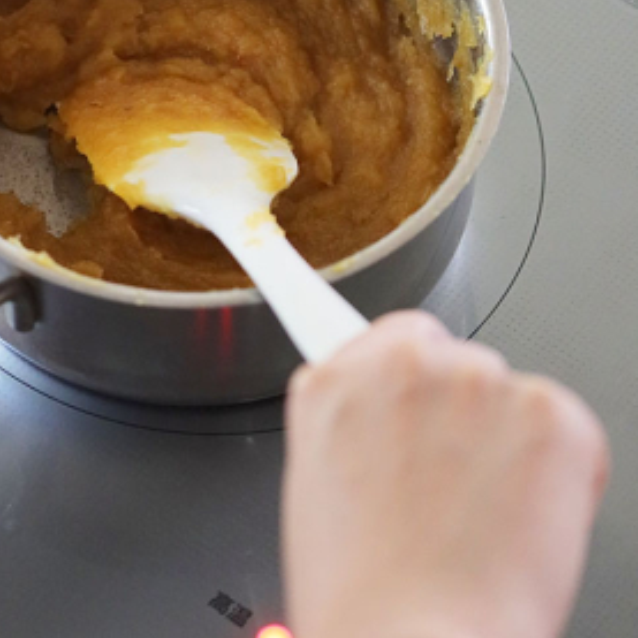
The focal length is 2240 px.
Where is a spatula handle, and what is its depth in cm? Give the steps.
Location: (295, 293)
Endpoints: (238, 229), (342, 344)
Size in pixels = sqrt((342 - 238)^2 + (344 - 229)^2) = 155 px
Physical size ≈ 3.6 cm
Depth = focal length * physical size / size in pixels = 2240 * 3.6 / 155 = 52.0 cm
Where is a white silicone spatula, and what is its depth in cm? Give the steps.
Location: (242, 224)
Endpoints: (125, 130), (348, 337)
Size in pixels = sqrt((348 - 125)^2 + (337 - 130)^2) = 304 px
Physical size ≈ 8.1 cm
Depth = focal length * physical size / size in pixels = 2240 * 8.1 / 304 = 59.7 cm
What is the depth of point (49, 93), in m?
0.648
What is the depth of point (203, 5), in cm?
66.3
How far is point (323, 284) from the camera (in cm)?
52.4
